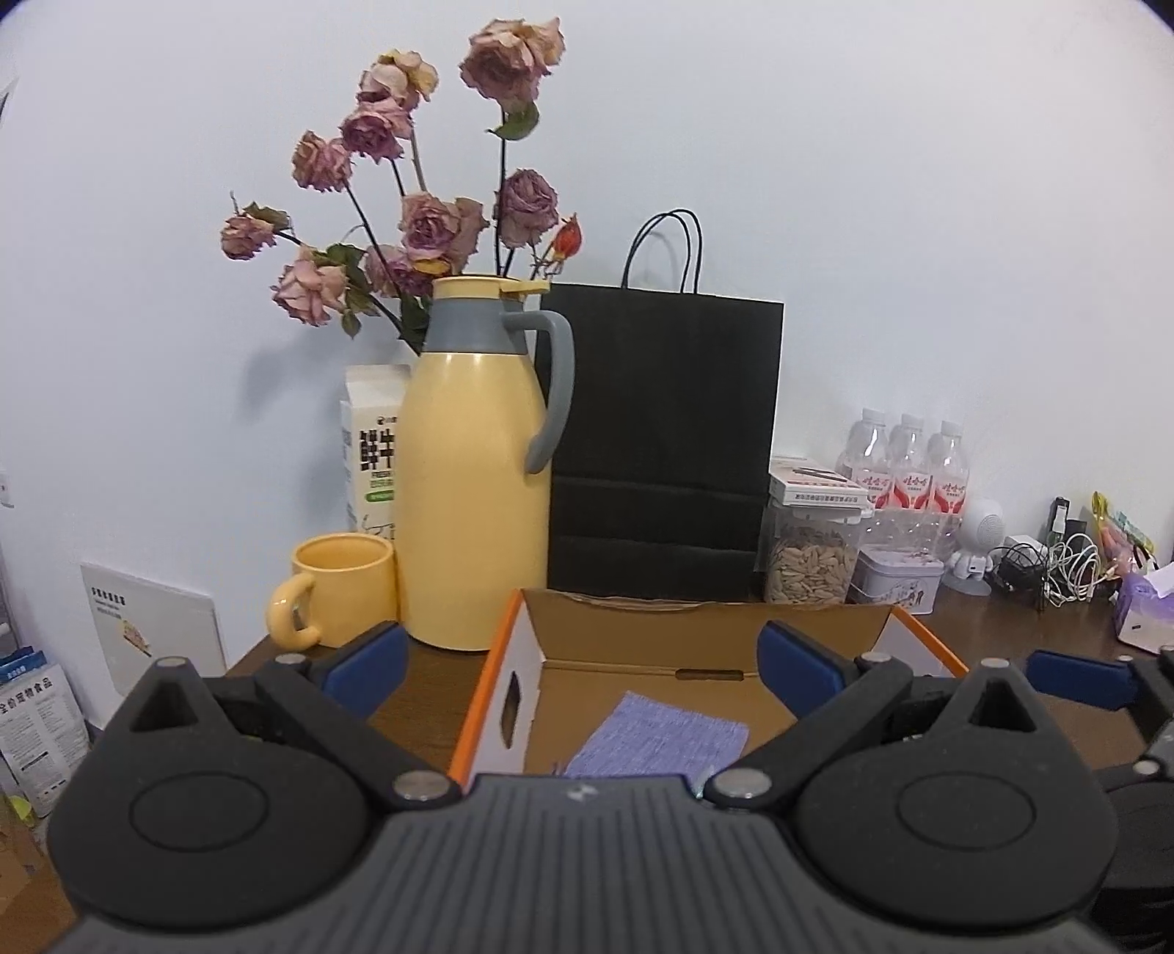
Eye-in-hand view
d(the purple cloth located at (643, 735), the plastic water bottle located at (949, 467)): 0.548m
